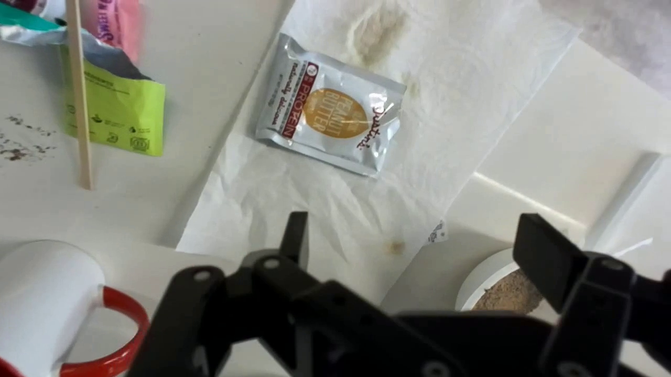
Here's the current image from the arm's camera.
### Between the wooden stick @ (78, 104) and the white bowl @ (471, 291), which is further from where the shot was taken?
white bowl

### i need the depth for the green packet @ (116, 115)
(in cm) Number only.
24

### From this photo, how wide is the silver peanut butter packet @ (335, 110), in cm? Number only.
7

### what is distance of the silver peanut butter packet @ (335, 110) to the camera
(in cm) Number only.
27

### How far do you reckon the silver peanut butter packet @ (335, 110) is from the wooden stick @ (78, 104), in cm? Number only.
16

